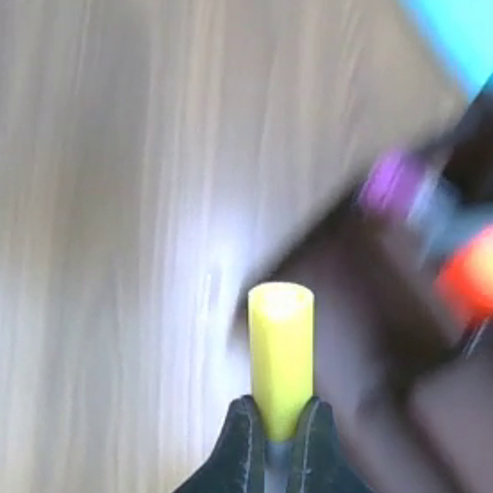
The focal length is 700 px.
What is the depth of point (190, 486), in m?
0.10
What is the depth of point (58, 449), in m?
0.36
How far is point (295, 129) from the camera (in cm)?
43.8
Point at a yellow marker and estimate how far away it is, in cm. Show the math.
Pixel: (281, 306)
Edge pixels: (250, 362), (311, 362)
Apparent span = 311 - 250 = 61 px
True span ~ 1.1 cm
Distance from the camera = focal length * true span / apparent span = 700 * 1.1 / 61 = 12.6 cm
